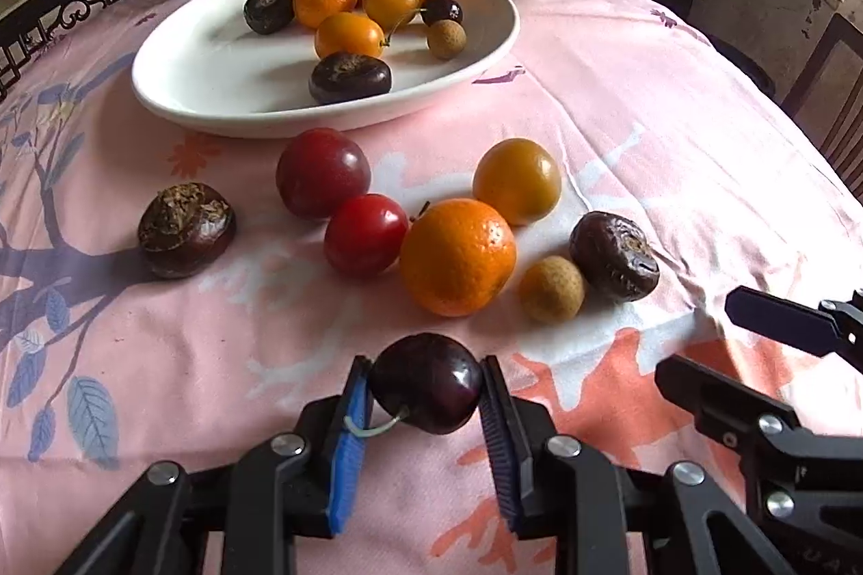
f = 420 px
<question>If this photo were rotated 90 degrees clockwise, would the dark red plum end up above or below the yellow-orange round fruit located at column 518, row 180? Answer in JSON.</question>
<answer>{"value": "above"}</answer>
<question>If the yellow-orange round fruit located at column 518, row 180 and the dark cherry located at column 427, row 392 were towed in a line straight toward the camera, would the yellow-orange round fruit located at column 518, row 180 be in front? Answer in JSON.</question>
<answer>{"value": "no"}</answer>
